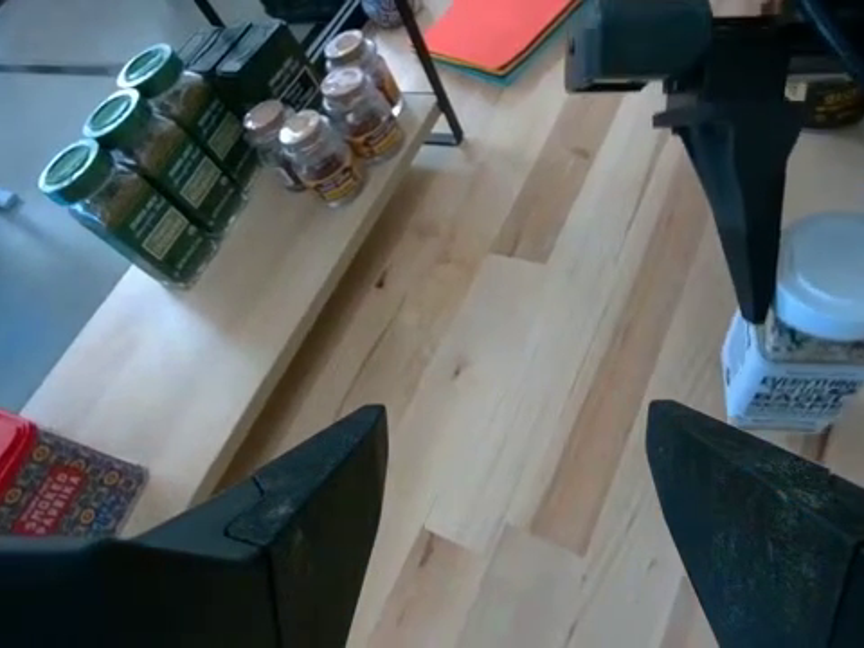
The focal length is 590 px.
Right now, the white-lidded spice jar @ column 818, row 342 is 5.6 inches from the gripper tips.
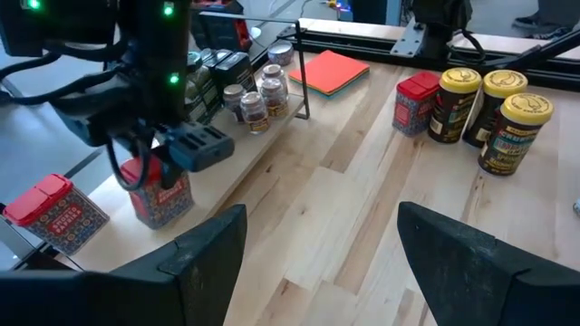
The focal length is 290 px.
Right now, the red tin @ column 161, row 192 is 11.6 inches from the gripper tips.
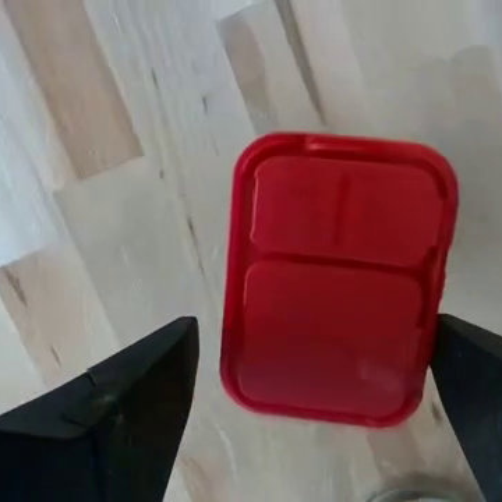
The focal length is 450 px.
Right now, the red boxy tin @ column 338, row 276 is 0.8 inches from the gripper tips.
